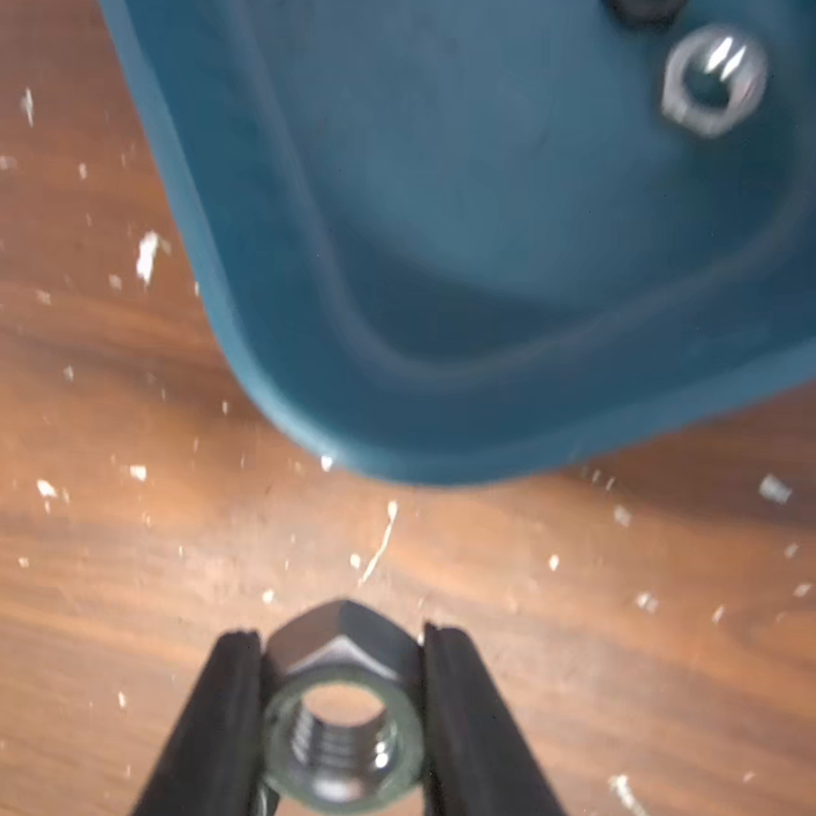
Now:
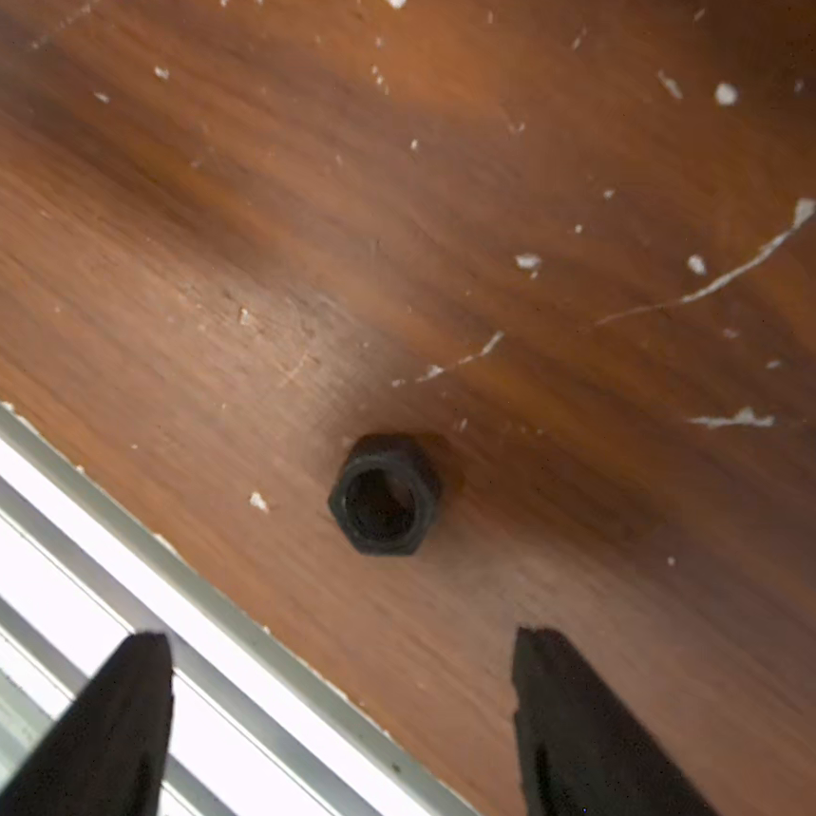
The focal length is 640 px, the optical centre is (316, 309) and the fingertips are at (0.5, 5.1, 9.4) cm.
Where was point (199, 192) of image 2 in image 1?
[70, 628]
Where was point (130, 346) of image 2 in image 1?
[58, 753]
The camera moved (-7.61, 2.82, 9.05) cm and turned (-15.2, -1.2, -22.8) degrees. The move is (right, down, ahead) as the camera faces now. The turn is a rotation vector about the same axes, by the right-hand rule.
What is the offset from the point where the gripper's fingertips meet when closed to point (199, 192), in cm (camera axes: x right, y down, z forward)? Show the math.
In image 1: (70, 628)
Lens distortion: small
Corrected for the turn = (70, 628) rotated by (15.2, 1.2, 22.8) degrees = (37, 334)
Parallax in x = 37 − 199 = -162 px
Pixels from centre = 37 − 316 = -279 px
Depth = (focal length × move right − pixels from centre × move ahead) / parallax = (640 × (-7.61) − (-279) × 9.05) / (-162) = (-4870.4 − (-2524.95)) / (-162) = -2345.45 / (-162) = 14.5 cm
Right of the camera ≈ -2.7 cm
Down from the camera ≈ -2.5 cm
From the fingertips = (right, down, depth) − fingertips = (-2.7, -2.5, 14.5) − (0.5, 5.1, 9.4) = (-3.2, -7.6, 5.1) cm
Is that point where the fingertips would close? no
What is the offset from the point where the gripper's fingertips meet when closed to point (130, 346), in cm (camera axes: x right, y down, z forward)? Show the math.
In image 1: (58, 753)
Lens distortion: small
Corrected for the turn = (58, 753) rotated by (15.2, 1.2, 22.8) degrees = (-2, 427)
Parallax in x = -2 − 130 = -132 px
Pixels from centre = -2 − 316 = -318 px
Depth = (focal length × move right − pixels from centre × move ahead) / parallax = (640 × (-7.61) − (-318) × 9.05) / (-132) = (-4870.4 − (-2877.9)) / (-132) = -1992.5 / (-132) = 15.1 cm
Right of the camera = (x − centre x) × depth / focal length = (130 − 316) × 15.1 / 640 = -4.4 cm
Down from the camera = (y − centre y) × depth / focal length = (346 − 309) × 15.1 / 640 = 0.9 cm
From the fingertips = (right, down, depth) − fingertips = (-4.4, 0.9, 15.1) − (0.5, 5.1, 9.4) = (-4.9, -4.2, 5.7) cm
Is that point where the fingertips would close? no
